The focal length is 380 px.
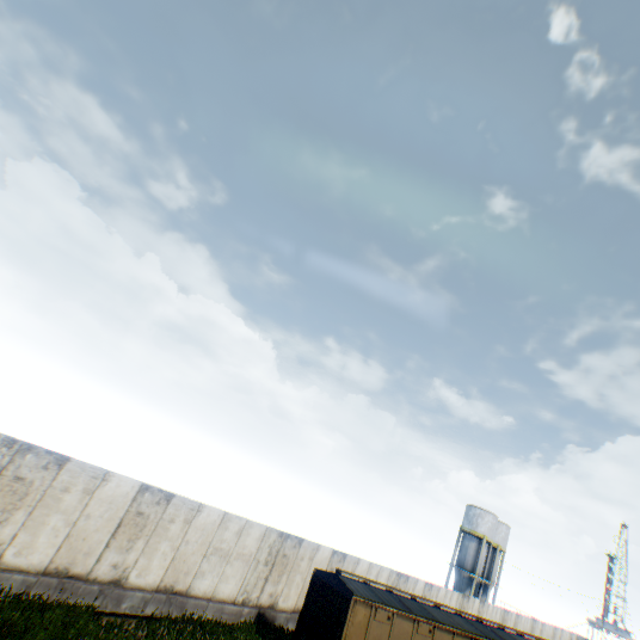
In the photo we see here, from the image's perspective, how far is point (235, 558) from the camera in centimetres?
1525

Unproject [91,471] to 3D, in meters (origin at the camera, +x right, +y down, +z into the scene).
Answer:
(-6.84, 4.65, 11.82)

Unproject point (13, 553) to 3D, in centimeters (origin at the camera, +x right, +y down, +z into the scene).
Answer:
(-818, 635, 1059)

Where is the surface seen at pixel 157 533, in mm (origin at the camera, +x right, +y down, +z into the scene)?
(-5475, 7337, 13152)

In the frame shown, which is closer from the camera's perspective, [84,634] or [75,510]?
[84,634]

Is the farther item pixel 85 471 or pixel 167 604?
pixel 167 604

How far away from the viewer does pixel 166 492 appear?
13364 mm

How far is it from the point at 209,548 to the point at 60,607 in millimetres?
4983

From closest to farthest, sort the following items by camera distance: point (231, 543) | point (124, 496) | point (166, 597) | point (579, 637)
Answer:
point (124, 496) → point (166, 597) → point (231, 543) → point (579, 637)

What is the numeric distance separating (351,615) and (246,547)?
217 inches

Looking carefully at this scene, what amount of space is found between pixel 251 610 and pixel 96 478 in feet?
29.9

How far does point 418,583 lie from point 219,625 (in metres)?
15.9

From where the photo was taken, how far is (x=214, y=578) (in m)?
14.6

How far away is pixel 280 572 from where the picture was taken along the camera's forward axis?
1678 centimetres

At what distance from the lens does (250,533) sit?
15704 mm

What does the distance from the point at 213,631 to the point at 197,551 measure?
111 inches

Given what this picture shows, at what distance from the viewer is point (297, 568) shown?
17503 mm

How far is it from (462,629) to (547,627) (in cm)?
4951

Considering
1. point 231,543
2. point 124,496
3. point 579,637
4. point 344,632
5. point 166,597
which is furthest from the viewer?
point 579,637

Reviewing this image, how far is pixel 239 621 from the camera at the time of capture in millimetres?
15353

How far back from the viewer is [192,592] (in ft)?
46.1

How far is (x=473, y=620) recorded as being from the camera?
48.0ft

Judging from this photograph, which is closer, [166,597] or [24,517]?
[24,517]
